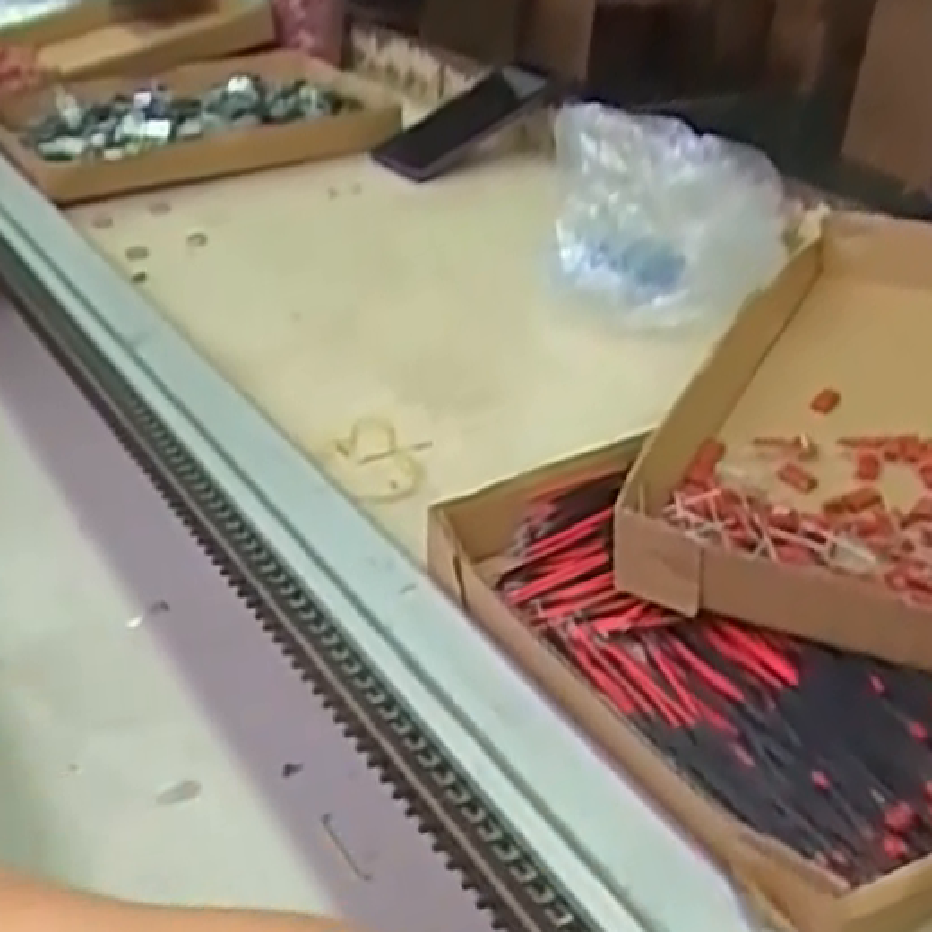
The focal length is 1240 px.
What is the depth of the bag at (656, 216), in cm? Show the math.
Edge pixels: (554, 219), (785, 219)
Real size ≈ 13.4 cm
Size in the image = 785 - 554 = 231 px
Distance = focal length * real size / size in the image = 1240 * 13.4 / 231 = 71.9 cm
